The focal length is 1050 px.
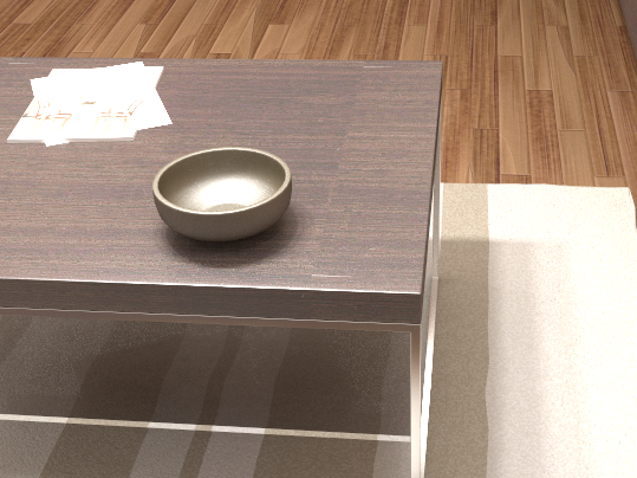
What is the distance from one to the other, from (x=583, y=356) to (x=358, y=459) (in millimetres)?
568

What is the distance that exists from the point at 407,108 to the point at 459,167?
987mm

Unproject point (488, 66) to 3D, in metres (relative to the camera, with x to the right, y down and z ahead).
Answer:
(0.58, -0.58, 3.59)

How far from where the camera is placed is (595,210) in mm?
2739

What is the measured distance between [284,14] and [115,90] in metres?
2.05

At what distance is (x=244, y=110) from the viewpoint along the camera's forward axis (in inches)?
81.2

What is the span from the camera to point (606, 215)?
2710 mm

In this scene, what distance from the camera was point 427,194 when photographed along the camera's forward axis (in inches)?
68.9

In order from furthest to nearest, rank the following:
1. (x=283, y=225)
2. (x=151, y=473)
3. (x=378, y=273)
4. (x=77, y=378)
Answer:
(x=151, y=473) → (x=77, y=378) → (x=283, y=225) → (x=378, y=273)

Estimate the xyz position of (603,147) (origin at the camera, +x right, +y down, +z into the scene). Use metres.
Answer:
(0.83, -0.27, 3.06)

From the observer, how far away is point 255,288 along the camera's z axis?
1.54m

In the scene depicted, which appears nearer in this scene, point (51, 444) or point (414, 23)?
point (51, 444)

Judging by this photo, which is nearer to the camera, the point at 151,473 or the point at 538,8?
the point at 151,473

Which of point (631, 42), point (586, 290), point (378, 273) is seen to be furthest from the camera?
point (631, 42)

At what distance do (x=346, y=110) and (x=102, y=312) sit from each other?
68 cm

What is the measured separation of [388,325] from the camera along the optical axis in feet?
5.08

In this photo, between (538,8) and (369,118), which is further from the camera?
(538,8)

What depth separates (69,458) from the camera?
6.71 feet

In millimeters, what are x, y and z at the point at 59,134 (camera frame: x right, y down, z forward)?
(-489, -197, 1996)

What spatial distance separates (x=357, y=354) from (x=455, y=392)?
15.1 inches

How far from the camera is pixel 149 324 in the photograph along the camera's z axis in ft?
6.45

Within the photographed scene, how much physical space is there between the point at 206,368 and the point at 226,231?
1.18ft

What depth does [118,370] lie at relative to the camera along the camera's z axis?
1.85 meters
